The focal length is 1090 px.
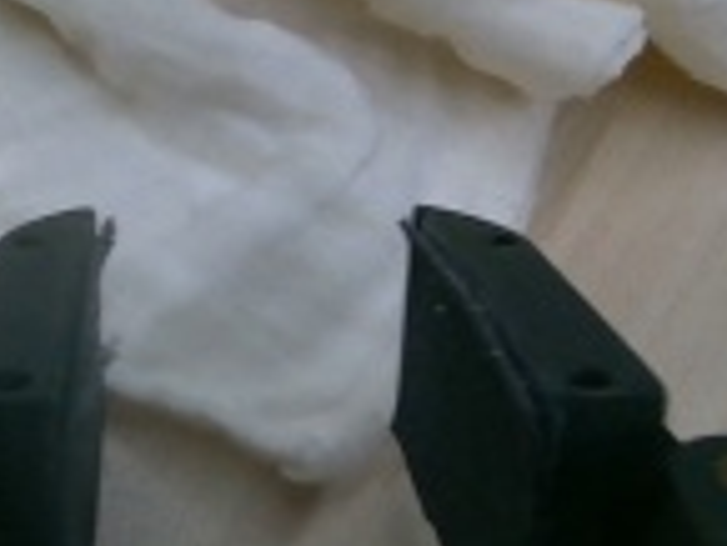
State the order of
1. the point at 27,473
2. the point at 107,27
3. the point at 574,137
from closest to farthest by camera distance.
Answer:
the point at 27,473 → the point at 107,27 → the point at 574,137

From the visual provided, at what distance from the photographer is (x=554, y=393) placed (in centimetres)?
7.4

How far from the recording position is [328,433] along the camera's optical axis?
11.1 centimetres

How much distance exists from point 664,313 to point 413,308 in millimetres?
63

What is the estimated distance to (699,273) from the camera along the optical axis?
0.517 feet

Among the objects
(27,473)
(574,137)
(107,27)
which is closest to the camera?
(27,473)

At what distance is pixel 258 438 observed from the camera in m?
0.113

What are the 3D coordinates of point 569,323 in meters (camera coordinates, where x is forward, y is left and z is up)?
(0.083, -0.014, -0.004)

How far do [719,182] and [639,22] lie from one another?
3.5 centimetres

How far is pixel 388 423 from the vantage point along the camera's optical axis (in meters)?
0.106

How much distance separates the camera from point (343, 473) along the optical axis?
11.2cm

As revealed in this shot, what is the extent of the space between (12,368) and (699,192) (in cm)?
11.9

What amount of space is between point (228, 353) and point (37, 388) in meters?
0.033

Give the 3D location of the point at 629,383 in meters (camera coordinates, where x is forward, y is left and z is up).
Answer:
(0.076, -0.017, -0.007)

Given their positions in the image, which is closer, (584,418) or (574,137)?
(584,418)

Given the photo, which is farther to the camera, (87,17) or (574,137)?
(574,137)

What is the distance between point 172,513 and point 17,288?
0.134 feet

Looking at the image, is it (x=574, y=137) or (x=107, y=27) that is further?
(x=574, y=137)

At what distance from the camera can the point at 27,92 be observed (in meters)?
0.110

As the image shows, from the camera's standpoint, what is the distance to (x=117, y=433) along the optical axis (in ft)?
0.367

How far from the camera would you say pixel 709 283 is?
15.7 centimetres

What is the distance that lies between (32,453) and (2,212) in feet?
0.128

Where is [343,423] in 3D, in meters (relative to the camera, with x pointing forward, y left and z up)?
(0.107, 0.002, -0.014)
